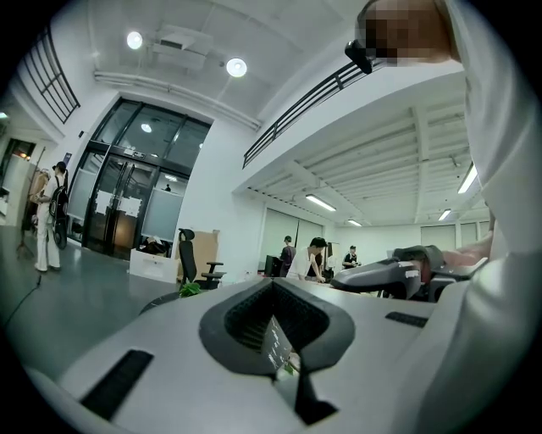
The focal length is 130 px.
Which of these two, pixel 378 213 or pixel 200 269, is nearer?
pixel 200 269

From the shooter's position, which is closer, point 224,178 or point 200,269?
point 200,269

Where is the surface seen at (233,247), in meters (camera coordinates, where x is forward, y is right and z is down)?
(3.462, -1.060, 0.887)

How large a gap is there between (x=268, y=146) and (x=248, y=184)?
3.379 ft

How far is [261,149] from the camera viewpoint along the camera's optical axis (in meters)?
2.962

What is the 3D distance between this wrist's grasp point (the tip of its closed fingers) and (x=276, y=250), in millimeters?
4493

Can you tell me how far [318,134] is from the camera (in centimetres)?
126.6

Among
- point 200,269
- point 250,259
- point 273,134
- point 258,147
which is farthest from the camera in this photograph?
point 250,259

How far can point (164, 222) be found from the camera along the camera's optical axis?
2.736m

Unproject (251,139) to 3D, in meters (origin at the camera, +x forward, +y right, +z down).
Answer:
(4.001, -0.686, -2.663)

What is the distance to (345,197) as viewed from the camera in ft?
10.506

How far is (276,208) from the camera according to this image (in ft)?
14.543

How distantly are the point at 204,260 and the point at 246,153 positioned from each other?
331.7 centimetres

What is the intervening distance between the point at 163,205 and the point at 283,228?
151.58 inches

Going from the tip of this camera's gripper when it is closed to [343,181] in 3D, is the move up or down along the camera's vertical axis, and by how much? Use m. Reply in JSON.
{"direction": "up", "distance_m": 0.814}

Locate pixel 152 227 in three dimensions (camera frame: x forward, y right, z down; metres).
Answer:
(2.540, -3.007, 0.282)

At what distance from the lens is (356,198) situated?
3168 mm

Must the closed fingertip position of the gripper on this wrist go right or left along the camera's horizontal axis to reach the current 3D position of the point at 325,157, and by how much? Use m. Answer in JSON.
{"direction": "right", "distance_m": 0.916}

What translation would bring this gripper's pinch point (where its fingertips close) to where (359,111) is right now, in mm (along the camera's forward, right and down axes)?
(744, 823, -1041)

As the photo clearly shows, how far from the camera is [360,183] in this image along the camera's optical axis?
2.437 meters

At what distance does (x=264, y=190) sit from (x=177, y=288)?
3285mm

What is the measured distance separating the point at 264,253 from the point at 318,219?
3.079 metres

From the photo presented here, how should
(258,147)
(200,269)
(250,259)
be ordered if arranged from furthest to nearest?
1. (250,259)
2. (258,147)
3. (200,269)

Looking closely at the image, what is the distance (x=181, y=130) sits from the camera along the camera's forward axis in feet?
10.024

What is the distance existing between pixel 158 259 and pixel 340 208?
5160 millimetres

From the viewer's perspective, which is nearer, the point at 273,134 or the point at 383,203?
the point at 273,134

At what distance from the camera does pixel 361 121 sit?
954 mm
